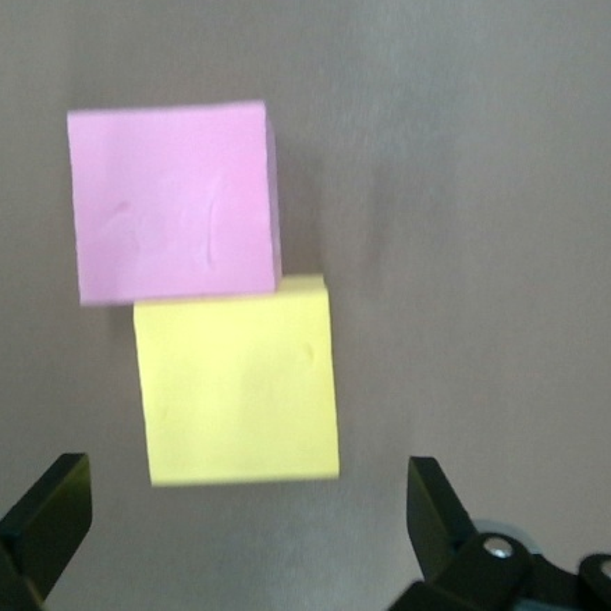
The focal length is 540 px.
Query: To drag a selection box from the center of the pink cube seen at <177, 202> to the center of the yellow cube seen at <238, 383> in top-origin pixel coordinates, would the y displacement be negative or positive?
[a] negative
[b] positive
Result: [b] positive
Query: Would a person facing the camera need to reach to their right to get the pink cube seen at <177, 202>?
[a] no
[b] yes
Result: [b] yes
